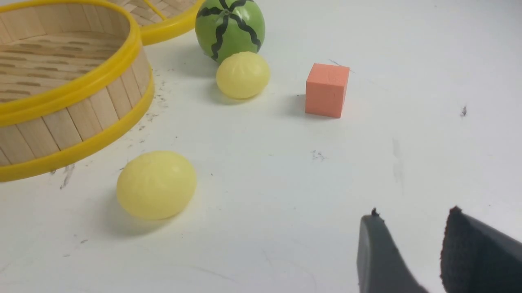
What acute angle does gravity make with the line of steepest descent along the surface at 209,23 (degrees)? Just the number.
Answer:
29
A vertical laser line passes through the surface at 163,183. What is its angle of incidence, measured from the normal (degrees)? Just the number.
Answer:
41
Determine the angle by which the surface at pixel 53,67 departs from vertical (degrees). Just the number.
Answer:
89
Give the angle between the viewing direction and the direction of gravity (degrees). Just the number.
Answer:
47
